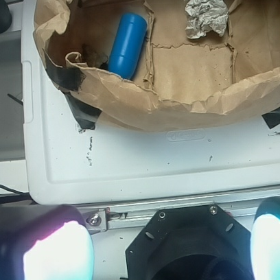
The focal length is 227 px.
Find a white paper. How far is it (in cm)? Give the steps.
Pixel: (205, 13)
Edge pixels: (184, 8), (225, 4)
Apparent span = √((225 - 184)² + (8 - 4)²) = 41 px
Physical span ≈ 4.8 cm
Distance from the camera = focal length · physical span / apparent span = 227 · 4.8 / 41 = 26.6 cm
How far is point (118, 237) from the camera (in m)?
0.276
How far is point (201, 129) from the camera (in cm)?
27.8
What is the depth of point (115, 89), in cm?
16.0
